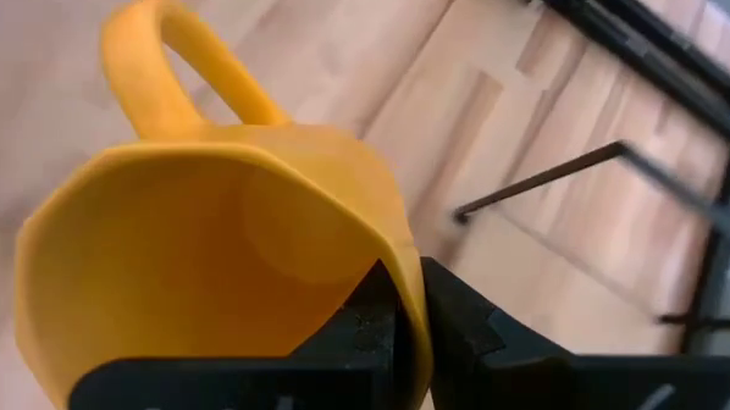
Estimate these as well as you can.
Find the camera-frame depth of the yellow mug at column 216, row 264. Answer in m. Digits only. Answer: 0.135
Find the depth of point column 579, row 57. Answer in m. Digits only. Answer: 0.452
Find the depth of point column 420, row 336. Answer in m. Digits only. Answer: 0.079
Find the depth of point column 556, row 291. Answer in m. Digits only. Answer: 0.332
